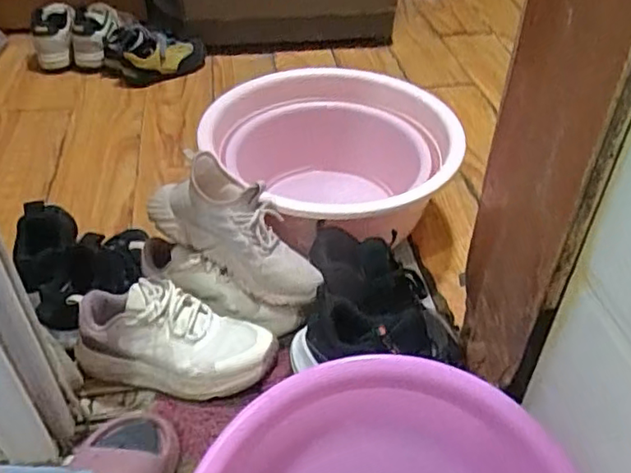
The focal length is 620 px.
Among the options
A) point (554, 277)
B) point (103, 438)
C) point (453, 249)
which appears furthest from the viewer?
point (453, 249)

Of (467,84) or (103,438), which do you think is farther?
(467,84)

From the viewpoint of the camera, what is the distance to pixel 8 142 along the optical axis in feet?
3.977

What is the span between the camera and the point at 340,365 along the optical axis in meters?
0.529

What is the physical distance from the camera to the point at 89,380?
76.1cm

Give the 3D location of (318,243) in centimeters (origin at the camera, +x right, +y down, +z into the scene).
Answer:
(0.4, 0.9, 81.5)

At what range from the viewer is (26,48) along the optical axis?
1439mm

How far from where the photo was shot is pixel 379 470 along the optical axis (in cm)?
59.0

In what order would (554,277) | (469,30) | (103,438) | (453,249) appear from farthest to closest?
(469,30), (453,249), (103,438), (554,277)

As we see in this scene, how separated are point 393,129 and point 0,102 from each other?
2.768ft

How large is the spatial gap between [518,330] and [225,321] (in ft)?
1.128

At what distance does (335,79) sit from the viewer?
3.429 feet

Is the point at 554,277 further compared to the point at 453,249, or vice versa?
the point at 453,249

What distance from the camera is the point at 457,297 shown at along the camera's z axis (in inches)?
35.86

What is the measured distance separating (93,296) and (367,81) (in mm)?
563

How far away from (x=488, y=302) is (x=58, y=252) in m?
0.557

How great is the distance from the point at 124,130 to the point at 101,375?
58.9cm

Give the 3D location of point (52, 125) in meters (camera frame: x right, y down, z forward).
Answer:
(-0.531, -0.225, 1.247)

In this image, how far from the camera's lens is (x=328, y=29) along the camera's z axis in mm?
1495

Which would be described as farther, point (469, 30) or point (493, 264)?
point (469, 30)

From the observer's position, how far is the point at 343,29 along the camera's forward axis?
1.487 meters

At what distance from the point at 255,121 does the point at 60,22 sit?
24.24 inches

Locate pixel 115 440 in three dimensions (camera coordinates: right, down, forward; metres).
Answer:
(-0.216, 0.221, 0.667)
